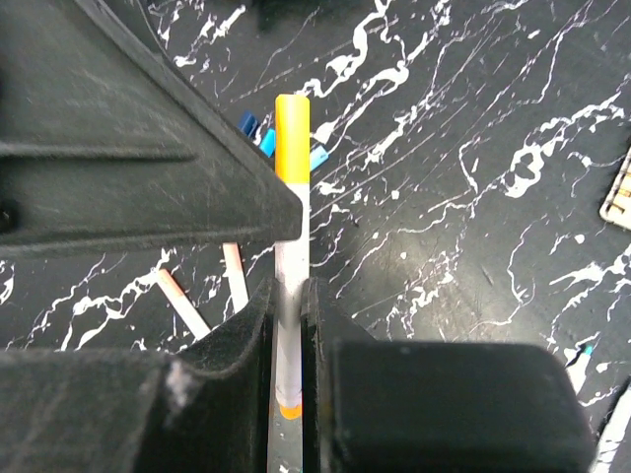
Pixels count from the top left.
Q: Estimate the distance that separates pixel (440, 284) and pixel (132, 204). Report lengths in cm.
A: Roughly 24.5 centimetres.
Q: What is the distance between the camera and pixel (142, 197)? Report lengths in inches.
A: Close to 3.9 inches.
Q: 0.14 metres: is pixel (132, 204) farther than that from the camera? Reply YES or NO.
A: NO.
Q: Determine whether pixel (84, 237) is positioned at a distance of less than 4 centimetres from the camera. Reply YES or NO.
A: NO.
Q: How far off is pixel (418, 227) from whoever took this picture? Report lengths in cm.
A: Approximately 30.2 centimetres.
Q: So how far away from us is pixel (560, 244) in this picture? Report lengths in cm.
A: Depth: 28.0 centimetres.
